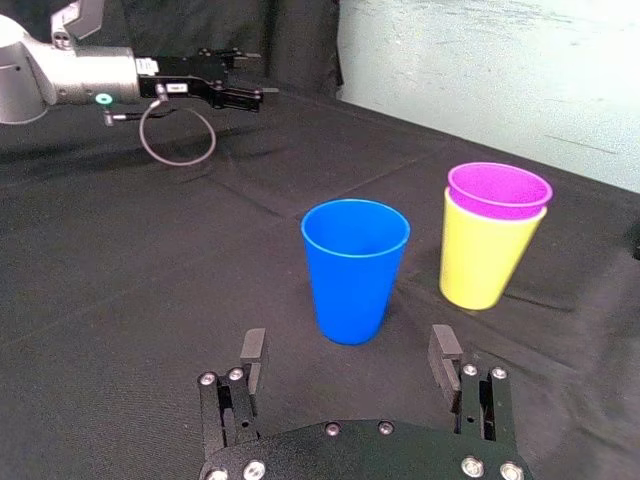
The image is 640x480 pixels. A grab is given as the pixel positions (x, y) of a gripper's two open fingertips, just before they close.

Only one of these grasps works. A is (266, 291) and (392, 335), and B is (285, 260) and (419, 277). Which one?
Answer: B

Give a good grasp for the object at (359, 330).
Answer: [[286, 258], [420, 269]]

